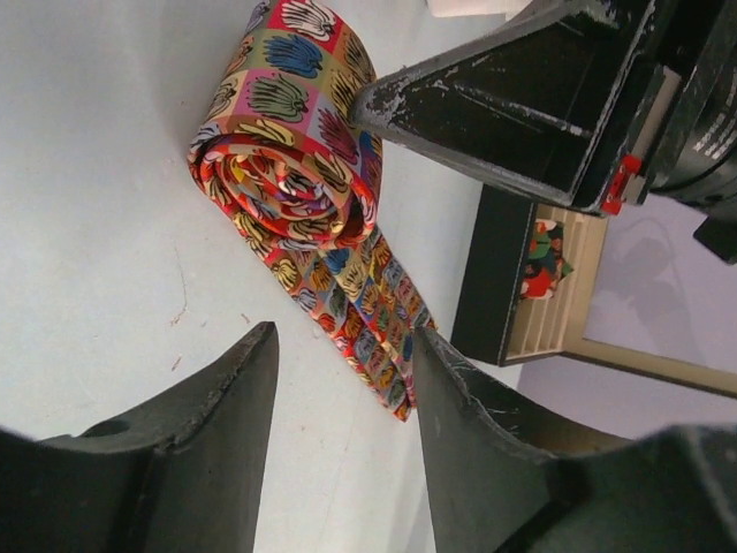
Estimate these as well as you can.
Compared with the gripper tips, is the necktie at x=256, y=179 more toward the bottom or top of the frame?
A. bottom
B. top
B. top
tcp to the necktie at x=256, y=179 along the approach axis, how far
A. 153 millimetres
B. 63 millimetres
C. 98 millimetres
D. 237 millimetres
B. 63 millimetres
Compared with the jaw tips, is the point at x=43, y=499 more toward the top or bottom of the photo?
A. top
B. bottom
B. bottom
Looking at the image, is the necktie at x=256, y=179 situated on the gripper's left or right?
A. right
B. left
B. left
